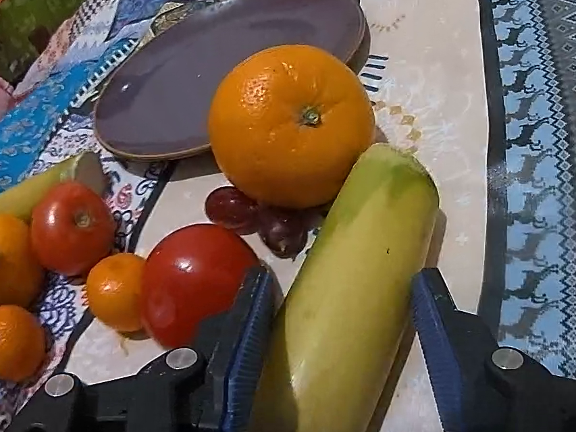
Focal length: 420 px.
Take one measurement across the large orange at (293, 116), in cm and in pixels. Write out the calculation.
True span ≈ 6.4 cm
Opposite edges: (243, 191), (334, 56)
Apparent span = √((334 − 243)² + (191 − 56)²) = 163 px
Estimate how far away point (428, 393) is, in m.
0.114
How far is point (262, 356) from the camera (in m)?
0.097
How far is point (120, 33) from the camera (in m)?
0.425
